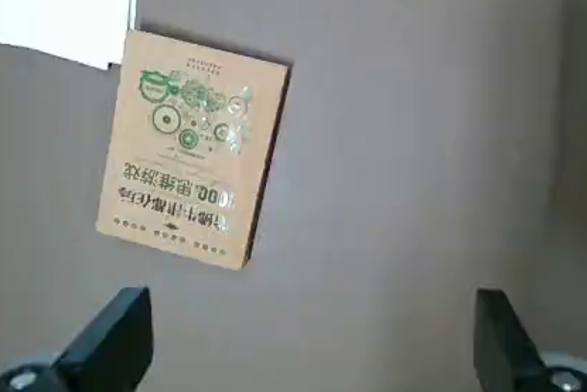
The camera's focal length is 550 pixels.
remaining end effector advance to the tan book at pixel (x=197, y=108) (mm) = 420
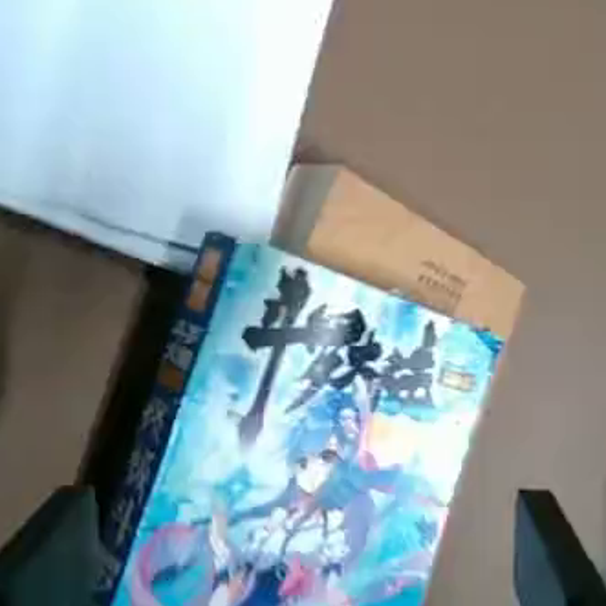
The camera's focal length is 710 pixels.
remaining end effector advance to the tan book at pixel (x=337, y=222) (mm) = 100
